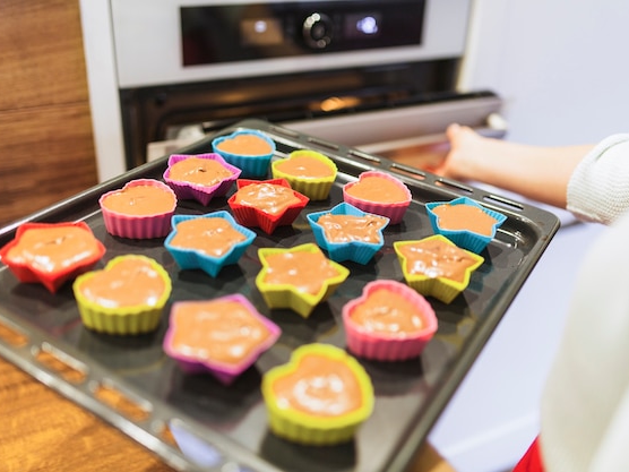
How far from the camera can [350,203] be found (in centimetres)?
70

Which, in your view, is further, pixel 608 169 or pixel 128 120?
pixel 128 120

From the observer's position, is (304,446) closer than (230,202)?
Yes

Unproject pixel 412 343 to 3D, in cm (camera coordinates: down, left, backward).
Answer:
(9, -8, -50)

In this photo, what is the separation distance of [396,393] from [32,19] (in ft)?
2.03

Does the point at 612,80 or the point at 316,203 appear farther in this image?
the point at 612,80

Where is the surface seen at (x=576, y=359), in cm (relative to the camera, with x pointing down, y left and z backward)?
(9, -19, -45)

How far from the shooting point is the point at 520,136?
1129 millimetres

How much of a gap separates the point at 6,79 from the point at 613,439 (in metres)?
0.75

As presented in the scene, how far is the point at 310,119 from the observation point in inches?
36.4

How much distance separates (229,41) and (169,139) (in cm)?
17

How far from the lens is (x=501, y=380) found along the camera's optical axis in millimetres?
1277

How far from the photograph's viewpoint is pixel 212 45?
0.89m

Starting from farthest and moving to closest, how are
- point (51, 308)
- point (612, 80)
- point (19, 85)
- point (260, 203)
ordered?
1. point (612, 80)
2. point (19, 85)
3. point (260, 203)
4. point (51, 308)

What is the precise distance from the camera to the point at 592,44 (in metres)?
1.01

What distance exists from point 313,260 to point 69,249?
8.7 inches

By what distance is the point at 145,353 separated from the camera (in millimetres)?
497

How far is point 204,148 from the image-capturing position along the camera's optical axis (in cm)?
79

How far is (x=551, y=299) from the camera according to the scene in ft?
3.92

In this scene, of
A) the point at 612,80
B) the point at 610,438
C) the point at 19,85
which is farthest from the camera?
the point at 612,80

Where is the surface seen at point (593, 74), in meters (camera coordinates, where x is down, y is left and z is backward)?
(-0.26, -0.45, -1.02)

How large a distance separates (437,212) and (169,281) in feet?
0.98

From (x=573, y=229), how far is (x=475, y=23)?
0.40 meters
